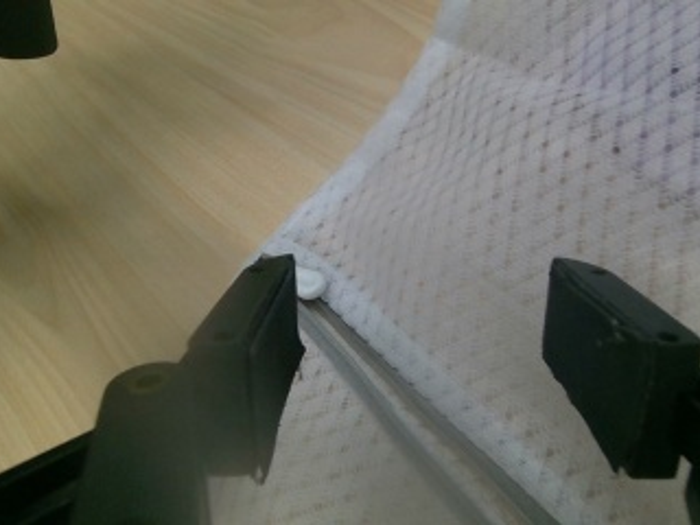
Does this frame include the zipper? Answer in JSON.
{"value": true}
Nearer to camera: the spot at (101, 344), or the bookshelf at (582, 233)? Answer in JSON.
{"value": null}
